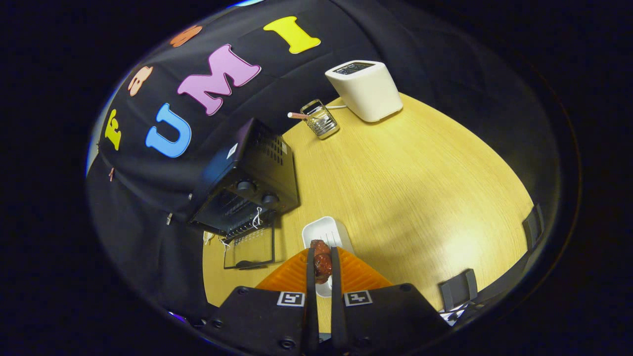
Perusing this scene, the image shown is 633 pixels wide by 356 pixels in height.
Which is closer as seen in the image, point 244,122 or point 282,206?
point 282,206

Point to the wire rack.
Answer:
(245, 227)

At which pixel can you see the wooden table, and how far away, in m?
(420, 188), 0.234 m

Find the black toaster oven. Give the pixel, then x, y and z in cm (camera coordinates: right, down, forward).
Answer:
(249,173), at (-12.7, -2.3, 26.9)

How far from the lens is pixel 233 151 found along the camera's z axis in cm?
29.3

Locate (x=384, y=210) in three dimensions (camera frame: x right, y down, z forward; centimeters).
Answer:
(10.7, 5.0, 25.5)

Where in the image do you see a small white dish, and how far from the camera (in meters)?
[326,231], 0.259 meters

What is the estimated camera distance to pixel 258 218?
1.135 ft

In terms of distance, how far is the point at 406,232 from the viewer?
0.21 metres

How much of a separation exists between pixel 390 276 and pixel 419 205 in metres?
0.13

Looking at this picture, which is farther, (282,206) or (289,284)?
(282,206)

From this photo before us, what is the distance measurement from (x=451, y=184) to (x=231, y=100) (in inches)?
33.88

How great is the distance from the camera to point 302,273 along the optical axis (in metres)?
0.09

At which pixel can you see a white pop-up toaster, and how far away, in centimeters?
(367,89), 27.3 centimeters

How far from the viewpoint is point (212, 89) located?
0.49 metres

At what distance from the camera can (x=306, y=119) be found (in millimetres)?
420

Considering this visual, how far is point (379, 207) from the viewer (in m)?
0.26

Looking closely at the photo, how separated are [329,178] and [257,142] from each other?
195 millimetres

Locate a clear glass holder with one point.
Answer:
[321,118]

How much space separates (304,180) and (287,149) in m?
0.14

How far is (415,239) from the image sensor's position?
200mm

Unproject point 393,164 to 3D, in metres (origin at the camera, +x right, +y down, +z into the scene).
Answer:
(0.138, -0.044, 0.288)

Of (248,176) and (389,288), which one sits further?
(248,176)
